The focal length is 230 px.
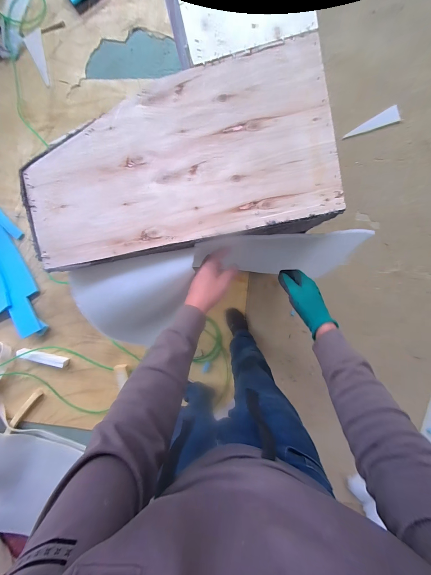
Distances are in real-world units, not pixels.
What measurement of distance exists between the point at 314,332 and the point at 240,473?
10.73 inches

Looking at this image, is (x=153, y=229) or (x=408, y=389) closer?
(x=153, y=229)

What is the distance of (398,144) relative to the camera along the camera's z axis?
48.19 inches

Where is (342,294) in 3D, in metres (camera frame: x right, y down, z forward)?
(0.750, 0.041, 1.382)

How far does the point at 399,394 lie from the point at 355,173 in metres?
1.285

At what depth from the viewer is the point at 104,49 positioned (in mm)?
1276

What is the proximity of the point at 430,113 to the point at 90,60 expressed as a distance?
5.865ft

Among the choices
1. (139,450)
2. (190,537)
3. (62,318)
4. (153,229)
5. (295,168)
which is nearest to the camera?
(190,537)

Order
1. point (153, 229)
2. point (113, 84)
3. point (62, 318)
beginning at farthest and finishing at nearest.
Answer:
point (62, 318) > point (113, 84) > point (153, 229)

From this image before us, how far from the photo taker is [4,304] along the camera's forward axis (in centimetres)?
144.5

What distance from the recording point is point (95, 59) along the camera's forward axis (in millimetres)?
1277

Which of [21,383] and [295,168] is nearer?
[295,168]

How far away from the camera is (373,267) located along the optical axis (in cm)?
126.0

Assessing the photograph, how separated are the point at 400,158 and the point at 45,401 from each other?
2.547 m

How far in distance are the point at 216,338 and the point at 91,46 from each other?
174.6 cm

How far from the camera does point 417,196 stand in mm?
1255

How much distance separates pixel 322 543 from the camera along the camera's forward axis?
0.202m

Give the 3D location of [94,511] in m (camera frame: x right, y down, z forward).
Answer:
(-0.117, 0.215, 0.225)

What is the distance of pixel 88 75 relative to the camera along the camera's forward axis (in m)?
1.292

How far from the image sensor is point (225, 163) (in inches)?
17.48

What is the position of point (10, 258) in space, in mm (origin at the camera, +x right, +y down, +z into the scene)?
(-1242, -177, 1414)

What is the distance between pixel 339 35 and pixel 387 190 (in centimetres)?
78.9

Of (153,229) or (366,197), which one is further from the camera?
(366,197)
